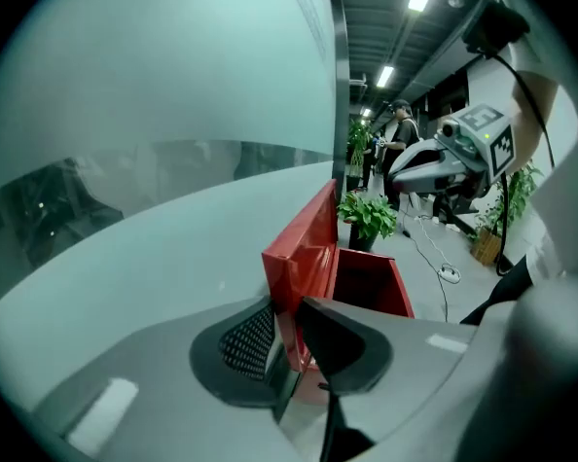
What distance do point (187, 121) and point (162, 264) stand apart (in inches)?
4.08

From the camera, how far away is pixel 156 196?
0.072m

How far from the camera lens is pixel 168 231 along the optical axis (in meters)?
0.085

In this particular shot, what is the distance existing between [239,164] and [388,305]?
1.403 feet

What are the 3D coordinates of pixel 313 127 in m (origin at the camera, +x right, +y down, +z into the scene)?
(0.082, -0.334, 0.410)

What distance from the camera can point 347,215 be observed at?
1.087m

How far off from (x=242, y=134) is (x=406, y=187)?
211mm

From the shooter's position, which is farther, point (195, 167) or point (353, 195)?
point (353, 195)

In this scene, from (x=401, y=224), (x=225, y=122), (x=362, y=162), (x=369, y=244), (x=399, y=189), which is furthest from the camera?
(x=362, y=162)

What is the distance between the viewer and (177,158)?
8.0cm

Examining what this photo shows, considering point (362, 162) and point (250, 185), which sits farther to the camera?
point (362, 162)

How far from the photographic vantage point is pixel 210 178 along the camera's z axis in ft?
0.368

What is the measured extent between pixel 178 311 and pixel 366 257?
430 millimetres

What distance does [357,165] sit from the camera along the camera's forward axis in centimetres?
280.8

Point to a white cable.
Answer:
(436, 247)

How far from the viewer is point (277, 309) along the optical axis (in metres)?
0.100

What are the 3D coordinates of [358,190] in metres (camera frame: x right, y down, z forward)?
(1.386, -0.805, 2.695)

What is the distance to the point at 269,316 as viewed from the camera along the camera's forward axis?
0.091 meters
